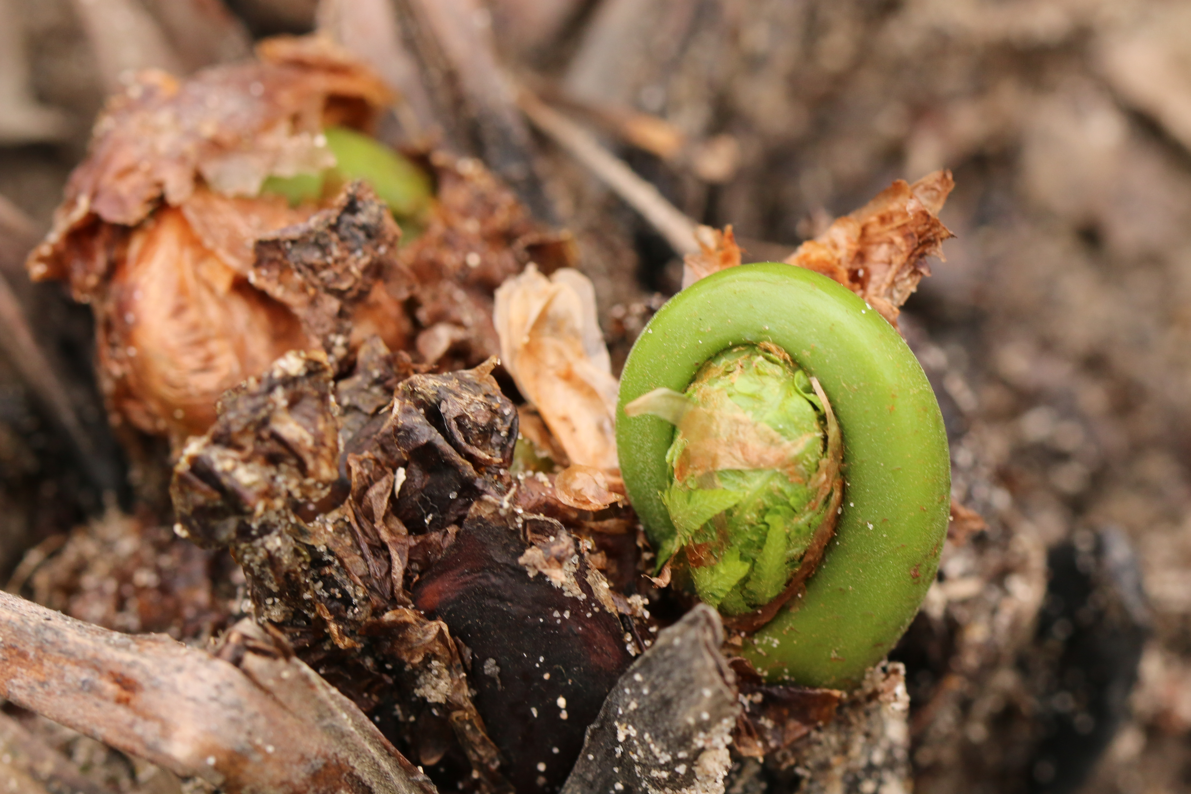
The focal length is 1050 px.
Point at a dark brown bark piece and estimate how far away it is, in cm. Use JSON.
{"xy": [331, 264], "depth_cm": 8.4}
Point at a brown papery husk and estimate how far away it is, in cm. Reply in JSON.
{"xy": [204, 145], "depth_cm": 9.1}
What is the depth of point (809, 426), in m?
0.070
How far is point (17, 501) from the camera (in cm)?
10.7
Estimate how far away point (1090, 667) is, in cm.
11.4
